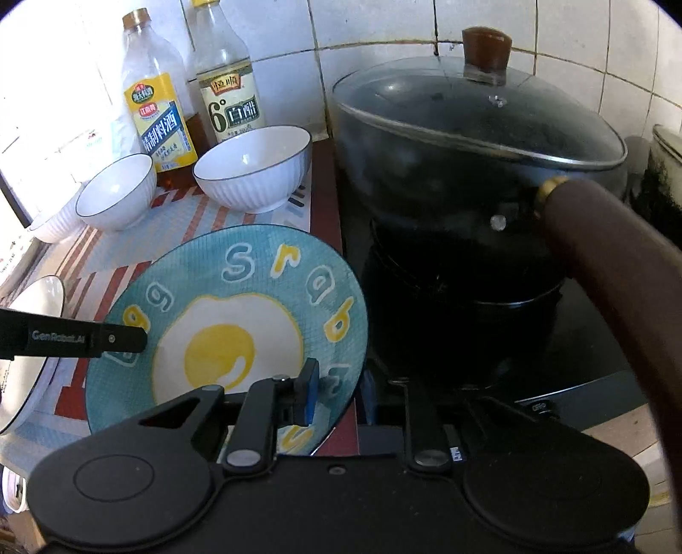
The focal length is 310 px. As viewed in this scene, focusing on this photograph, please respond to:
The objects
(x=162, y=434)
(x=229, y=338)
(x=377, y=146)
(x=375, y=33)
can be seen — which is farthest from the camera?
(x=375, y=33)

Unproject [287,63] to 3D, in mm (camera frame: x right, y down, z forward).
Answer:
(-60, -288, 316)

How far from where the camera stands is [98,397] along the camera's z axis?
15.6 centimetres

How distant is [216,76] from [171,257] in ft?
0.678

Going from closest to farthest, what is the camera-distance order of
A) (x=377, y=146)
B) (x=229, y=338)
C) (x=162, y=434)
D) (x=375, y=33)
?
(x=162, y=434), (x=377, y=146), (x=229, y=338), (x=375, y=33)

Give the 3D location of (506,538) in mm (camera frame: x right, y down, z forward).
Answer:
(27, 38, 34)

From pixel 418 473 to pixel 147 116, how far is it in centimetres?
42.4

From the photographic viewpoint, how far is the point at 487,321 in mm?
240

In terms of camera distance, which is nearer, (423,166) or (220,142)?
(423,166)

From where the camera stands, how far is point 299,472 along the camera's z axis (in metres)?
0.054

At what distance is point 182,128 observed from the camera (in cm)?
31.3

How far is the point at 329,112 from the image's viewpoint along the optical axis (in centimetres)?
37.4

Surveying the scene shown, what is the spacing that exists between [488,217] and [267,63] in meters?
0.339

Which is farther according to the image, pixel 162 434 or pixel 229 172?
pixel 229 172

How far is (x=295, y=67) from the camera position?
322 millimetres

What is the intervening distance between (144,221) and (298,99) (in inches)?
9.92

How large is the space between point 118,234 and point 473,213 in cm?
39.9

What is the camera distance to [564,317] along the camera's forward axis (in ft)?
0.758

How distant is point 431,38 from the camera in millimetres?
287

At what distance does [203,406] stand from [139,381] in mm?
158

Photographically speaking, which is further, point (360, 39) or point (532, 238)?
point (360, 39)

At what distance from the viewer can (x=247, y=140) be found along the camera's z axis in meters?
0.314

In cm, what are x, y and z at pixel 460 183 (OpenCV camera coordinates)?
(6.5, -5.9, 15.2)
